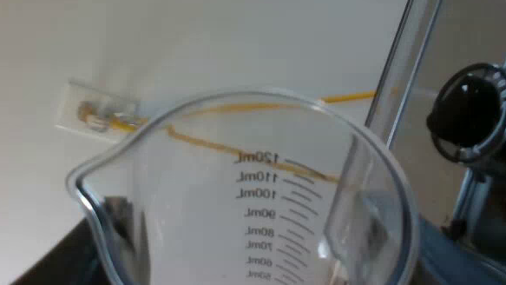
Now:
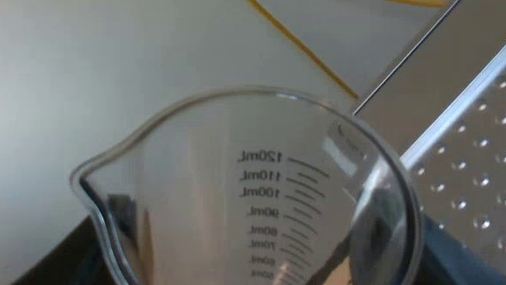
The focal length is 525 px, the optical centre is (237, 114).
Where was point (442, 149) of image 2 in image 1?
out of view
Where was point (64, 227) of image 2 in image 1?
out of view
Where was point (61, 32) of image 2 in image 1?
hidden
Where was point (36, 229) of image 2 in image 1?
out of view
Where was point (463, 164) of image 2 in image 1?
out of view
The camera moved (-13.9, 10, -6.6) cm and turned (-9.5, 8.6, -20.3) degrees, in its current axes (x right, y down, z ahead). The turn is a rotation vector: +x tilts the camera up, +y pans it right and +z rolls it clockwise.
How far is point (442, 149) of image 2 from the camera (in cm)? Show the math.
Match in image 1: out of view, so can't triangulate
Depth ≈ 32.1 cm
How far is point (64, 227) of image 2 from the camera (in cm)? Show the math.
Match in image 1: out of view, so can't triangulate
Depth ≈ 105.2 cm
